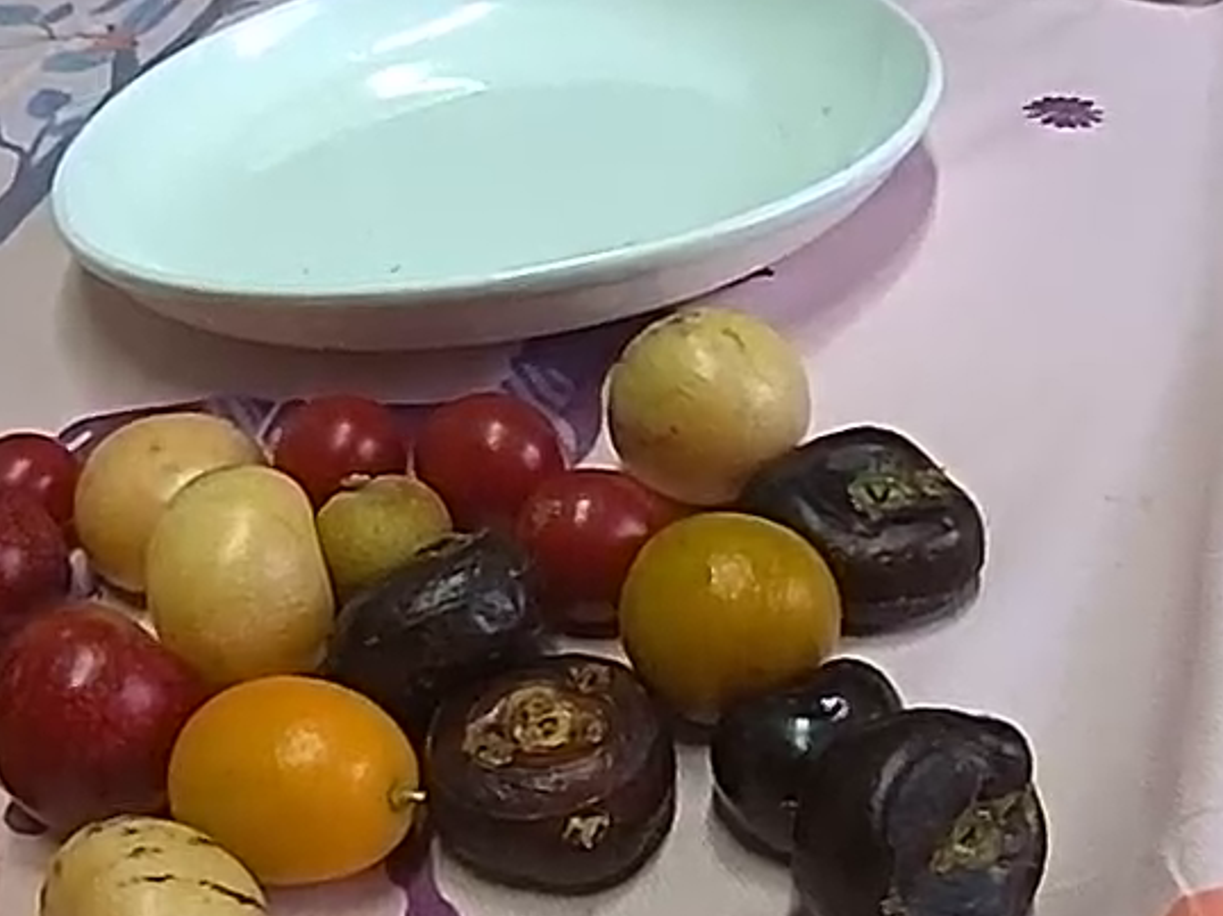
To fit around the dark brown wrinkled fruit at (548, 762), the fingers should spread 40 millimeters.
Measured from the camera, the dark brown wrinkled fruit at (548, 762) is 222 millimeters away.
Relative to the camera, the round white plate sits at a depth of 417 millimeters.
